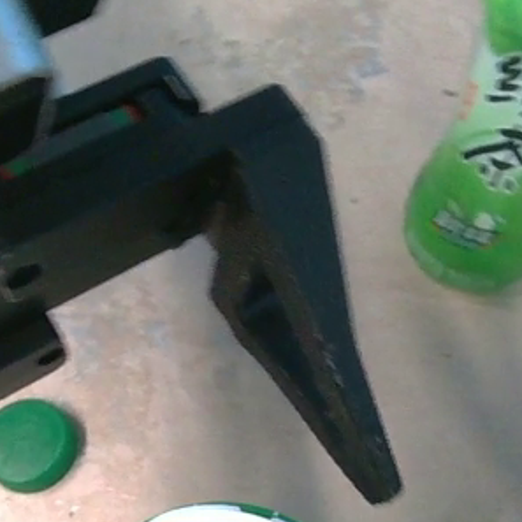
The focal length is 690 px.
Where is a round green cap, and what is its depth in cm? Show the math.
Pixel: (29, 445)
Opposite edges: (29, 399), (29, 491)
Span in the image = 491 − 399 = 92 px
Real span ≈ 4.0 cm
Distance from the camera = focal length × real span ÷ span in the image = 690 × 4.0 ÷ 92 = 30.0 cm
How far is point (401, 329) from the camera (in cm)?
31.9
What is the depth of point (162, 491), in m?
0.29
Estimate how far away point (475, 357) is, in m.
0.31
